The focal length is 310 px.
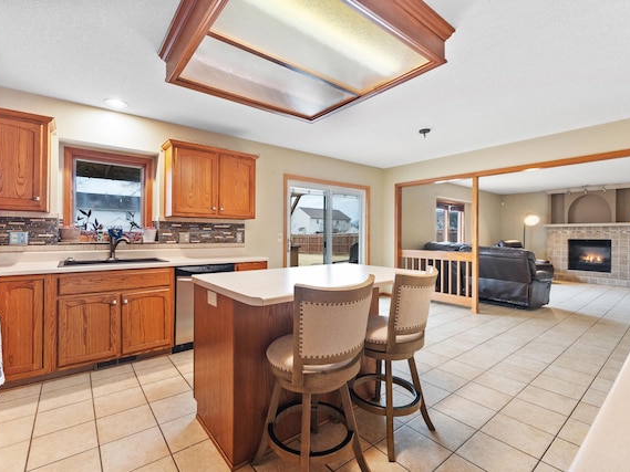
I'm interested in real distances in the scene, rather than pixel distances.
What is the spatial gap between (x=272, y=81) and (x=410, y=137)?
2345 millimetres

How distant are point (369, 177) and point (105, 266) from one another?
4.34 m

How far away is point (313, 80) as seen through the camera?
7.41ft

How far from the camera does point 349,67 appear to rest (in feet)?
6.98

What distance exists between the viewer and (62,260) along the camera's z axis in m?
2.85

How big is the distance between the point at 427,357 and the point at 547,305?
3.64m

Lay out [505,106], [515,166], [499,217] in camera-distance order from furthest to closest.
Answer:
[499,217] → [515,166] → [505,106]

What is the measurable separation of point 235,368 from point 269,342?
0.22m

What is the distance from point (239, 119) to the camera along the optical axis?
134 inches

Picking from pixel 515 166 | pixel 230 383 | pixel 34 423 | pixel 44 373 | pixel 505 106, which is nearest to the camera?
pixel 230 383

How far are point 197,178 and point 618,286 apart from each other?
9.33 meters

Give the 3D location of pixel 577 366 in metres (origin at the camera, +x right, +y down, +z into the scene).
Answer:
(2.34, 1.17, 2.85)

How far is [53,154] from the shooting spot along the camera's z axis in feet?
9.09

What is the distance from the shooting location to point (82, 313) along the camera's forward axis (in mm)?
2479

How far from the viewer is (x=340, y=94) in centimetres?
249

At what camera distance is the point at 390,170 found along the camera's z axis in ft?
19.1

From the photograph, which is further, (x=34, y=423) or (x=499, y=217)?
(x=499, y=217)

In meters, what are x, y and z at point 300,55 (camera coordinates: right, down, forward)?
(-0.09, -1.15, 1.98)

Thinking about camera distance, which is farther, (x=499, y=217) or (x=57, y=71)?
(x=499, y=217)

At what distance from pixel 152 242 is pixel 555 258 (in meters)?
9.76

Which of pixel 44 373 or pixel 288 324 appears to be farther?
pixel 44 373

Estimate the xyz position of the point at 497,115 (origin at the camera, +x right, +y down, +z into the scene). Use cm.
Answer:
(192, -127, 333)

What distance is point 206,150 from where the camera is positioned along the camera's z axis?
134 inches
